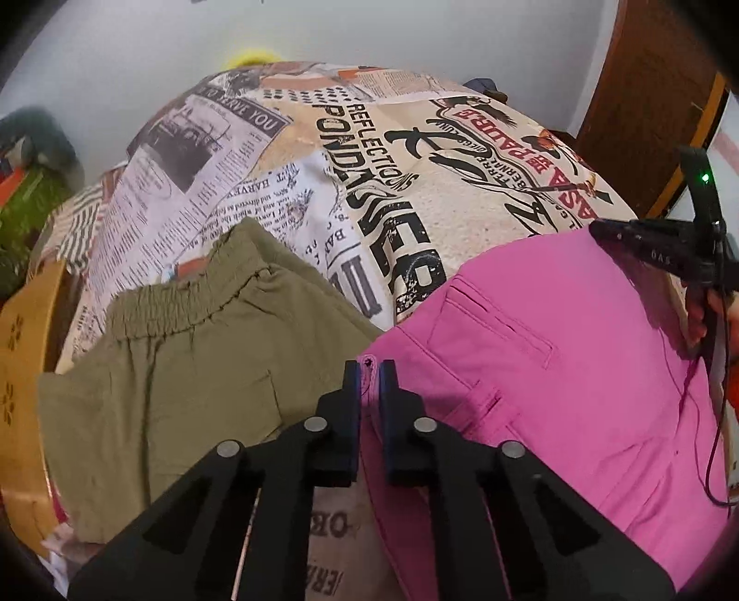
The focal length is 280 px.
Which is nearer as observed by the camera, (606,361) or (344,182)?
(606,361)

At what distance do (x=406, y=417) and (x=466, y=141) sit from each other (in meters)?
0.321

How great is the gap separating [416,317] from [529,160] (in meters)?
0.276

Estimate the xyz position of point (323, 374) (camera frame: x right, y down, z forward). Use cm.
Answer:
(-2.8, 4.5, 16.2)

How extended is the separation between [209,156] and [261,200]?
9.8 centimetres

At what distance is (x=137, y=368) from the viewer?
0.517ft

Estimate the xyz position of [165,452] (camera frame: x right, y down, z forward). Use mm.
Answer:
(-145, 109, 138)

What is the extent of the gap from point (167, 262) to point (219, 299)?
0.340 ft

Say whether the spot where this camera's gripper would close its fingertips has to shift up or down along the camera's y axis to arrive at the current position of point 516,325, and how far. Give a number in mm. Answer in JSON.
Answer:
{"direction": "up", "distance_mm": 21}

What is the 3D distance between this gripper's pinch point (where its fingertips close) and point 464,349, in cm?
4.5

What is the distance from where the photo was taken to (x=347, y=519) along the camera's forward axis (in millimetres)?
99

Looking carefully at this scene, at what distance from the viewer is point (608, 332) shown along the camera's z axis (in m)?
0.129

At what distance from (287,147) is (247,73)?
0.216 metres

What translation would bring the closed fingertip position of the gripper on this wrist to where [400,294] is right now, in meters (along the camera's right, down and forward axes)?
(0.016, -0.037, 0.017)

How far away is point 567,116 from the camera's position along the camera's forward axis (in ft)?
4.609

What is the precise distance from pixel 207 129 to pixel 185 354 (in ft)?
0.887

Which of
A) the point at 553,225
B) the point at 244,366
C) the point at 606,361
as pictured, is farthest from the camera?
the point at 553,225

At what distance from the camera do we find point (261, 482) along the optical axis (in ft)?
0.205

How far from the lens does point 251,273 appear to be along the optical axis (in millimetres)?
191

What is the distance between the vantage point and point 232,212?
0.253 metres

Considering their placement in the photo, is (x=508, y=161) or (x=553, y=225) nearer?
(x=553, y=225)

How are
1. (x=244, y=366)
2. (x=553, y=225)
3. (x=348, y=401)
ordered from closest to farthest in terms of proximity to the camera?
(x=348, y=401), (x=244, y=366), (x=553, y=225)

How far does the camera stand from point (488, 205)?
0.194 m

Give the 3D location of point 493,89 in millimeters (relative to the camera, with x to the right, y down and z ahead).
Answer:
(594, -1007, 1001)

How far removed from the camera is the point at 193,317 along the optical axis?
0.191 m

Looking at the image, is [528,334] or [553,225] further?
[553,225]

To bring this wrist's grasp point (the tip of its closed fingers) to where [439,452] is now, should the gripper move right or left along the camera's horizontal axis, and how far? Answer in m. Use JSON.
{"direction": "right", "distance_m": 0.018}
